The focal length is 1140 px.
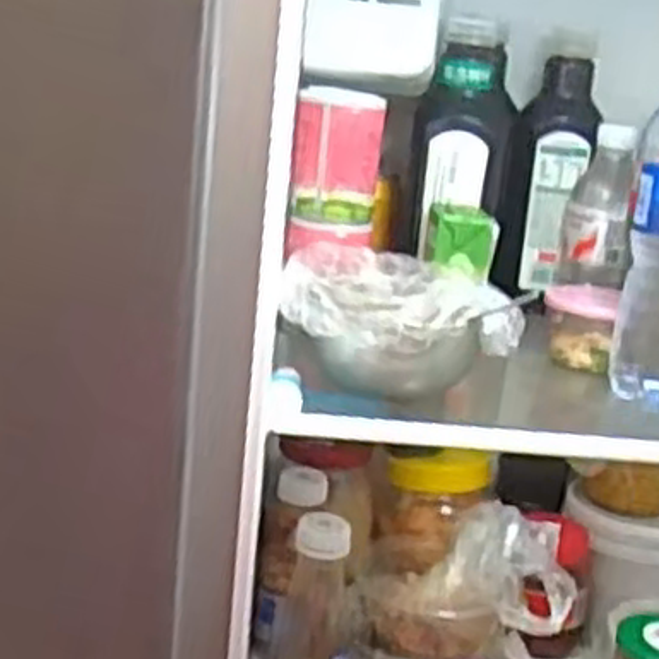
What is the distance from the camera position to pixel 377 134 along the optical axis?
0.833 m

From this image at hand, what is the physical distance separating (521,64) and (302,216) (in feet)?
0.975

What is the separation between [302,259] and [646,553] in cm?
43.1

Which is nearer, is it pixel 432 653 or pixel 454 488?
pixel 432 653

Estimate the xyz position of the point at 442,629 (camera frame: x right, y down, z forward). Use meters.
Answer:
(0.089, 0.236, 0.892)

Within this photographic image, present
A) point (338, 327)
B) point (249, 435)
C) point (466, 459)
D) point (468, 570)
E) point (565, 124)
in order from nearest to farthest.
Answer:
point (249, 435), point (338, 327), point (468, 570), point (565, 124), point (466, 459)

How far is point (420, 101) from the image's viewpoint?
0.907 m

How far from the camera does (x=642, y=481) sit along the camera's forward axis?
1.004 m

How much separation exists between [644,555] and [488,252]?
0.340 m

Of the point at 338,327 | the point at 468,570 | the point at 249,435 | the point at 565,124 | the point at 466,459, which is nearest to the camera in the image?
the point at 249,435

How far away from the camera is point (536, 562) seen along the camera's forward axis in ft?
2.764

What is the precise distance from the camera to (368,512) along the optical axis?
1017 millimetres

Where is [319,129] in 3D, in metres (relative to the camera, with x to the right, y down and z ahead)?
(-0.007, -0.145, 0.825)

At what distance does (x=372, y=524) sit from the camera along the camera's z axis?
3.331ft

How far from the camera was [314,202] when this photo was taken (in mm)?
837

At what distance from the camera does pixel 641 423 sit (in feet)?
2.652

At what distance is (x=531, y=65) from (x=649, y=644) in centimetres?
49.8

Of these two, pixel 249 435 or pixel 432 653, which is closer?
pixel 249 435

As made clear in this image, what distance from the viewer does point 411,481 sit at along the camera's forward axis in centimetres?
101.0

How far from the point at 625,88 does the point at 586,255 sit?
21.8 cm

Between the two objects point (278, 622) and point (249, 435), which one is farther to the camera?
point (278, 622)

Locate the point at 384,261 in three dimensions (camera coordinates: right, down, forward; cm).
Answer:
(4.1, -5.0, 83.8)

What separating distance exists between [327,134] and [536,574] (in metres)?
0.364
